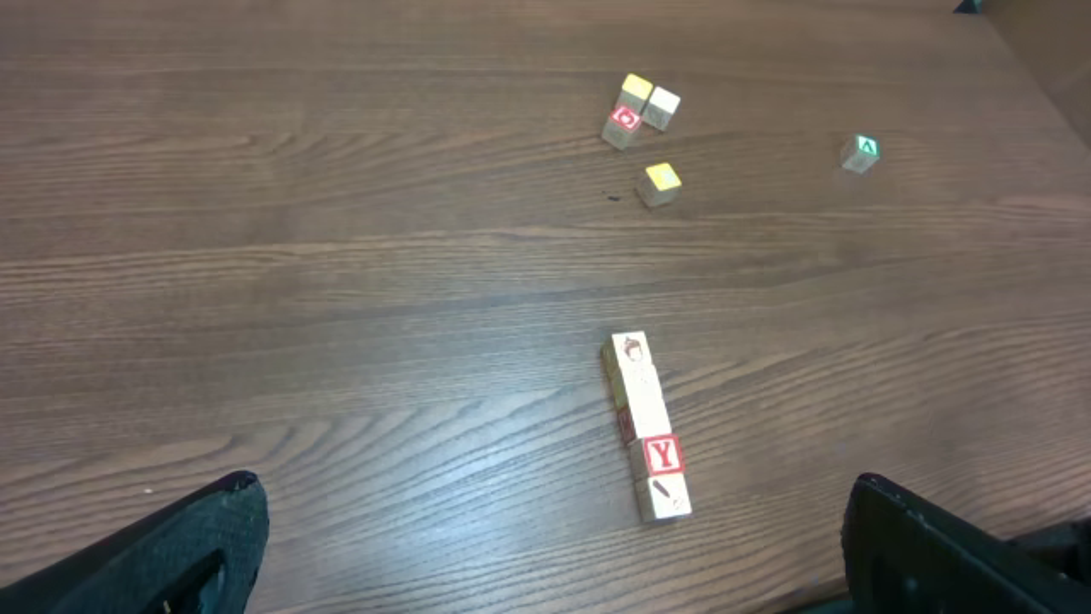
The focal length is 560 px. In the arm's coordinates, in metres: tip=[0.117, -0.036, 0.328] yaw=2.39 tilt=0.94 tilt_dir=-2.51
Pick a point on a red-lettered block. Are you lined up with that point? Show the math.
Red-lettered block: pixel (657, 459)
Spot straight below the gripper: (429, 565)
Offset right in the image: about 0.165 m
Offset up in the image: about 0.076 m
Image right, in the arm's axes = (cos(yaw), sin(yaw)) = (cos(2.39), sin(2.39)) = (-0.731, 0.683)
Image up, in the arm's axes = (-sin(yaw), cos(yaw)) = (-0.683, -0.731)
Move = offset right * image right + offset up * image up = 0.165 * (-0.731, 0.683) + 0.076 * (-0.683, -0.731) = (-0.173, 0.057) m
Goal = tip + move = (0.117, -0.036) + (-0.173, 0.057) = (-0.056, 0.021) m
Length of the move = sqrt((-0.173)^2 + 0.057^2) = 0.182 m
Lined up (within 0.02 m)? 0.182 >= 0.02, so no
